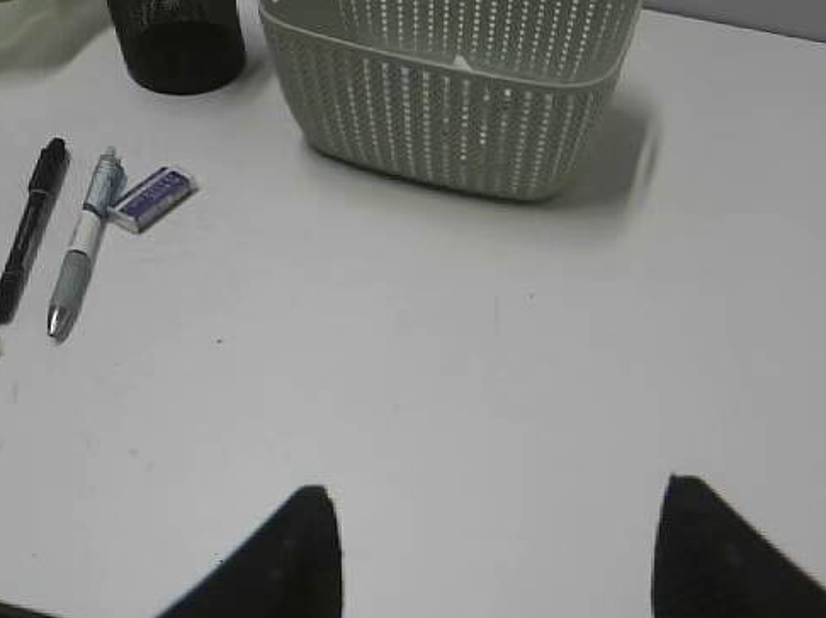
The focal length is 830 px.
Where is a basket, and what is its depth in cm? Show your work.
Pixel: (471, 94)
Endpoints: (286, 98), (609, 98)
Apparent size = 609 − 286 = 323 px
Physical size ≈ 18.7 cm
Distance = focal length × physical size ÷ apparent size = 830 × 18.7 ÷ 323 = 48.1 cm
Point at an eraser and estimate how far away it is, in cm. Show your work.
Pixel: (170, 184)
Endpoints: (119, 224), (186, 172)
Apparent size = √((186 − 119)² + (224 − 172)²) = 85 px
Physical size ≈ 4.9 cm
Distance = focal length × physical size ÷ apparent size = 830 × 4.9 ÷ 85 = 47.8 cm
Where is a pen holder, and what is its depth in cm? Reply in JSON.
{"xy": [181, 43], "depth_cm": 52.6}
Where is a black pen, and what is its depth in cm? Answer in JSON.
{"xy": [53, 158], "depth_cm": 48.3}
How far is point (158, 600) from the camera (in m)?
0.340
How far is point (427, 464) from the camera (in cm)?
38.7
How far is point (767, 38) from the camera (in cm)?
64.7
